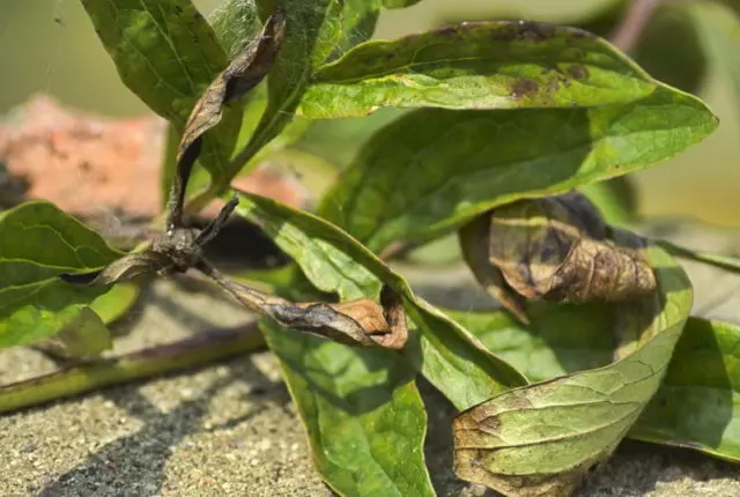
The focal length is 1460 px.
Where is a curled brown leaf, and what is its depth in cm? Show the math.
Pixel: (219, 98)
Edge pixels: (168, 228), (281, 10)
Apparent size = sqrt((281 - 168)**2 + (228 - 10)**2) = 246 px
True size ~ 4.4 cm
Depth = focal length * true size / apparent size = 1460 * 4.4 / 246 = 26.1 cm
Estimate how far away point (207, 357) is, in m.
0.322
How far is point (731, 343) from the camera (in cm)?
28.1
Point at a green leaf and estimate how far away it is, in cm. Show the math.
Pixel: (500, 160)
Edge pixels: (323, 201), (711, 115)
Apparent size = sqrt((711 - 323)**2 + (201 - 115)**2) = 397 px
True size ~ 8.1 cm
Depth = focal length * true size / apparent size = 1460 * 8.1 / 397 = 29.8 cm
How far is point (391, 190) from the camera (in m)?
0.305
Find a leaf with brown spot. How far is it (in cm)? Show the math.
Pixel: (476, 73)
Edge pixels: (313, 80), (653, 80)
Apparent size = 653 - 313 = 340 px
True size ~ 6.3 cm
Depth = focal length * true size / apparent size = 1460 * 6.3 / 340 = 27.1 cm
